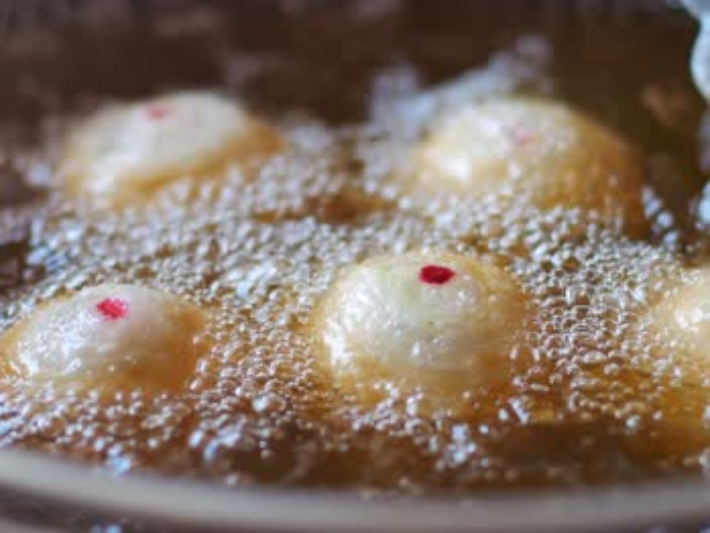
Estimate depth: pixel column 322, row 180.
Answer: Estimated at 51.7 centimetres.
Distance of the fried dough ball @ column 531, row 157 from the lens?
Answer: That's 50.2 centimetres.
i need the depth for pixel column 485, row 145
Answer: Looks like 51.0 centimetres.
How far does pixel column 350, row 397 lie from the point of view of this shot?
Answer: Looks like 42.5 centimetres.
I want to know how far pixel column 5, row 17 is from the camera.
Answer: About 59.0 centimetres from the camera.
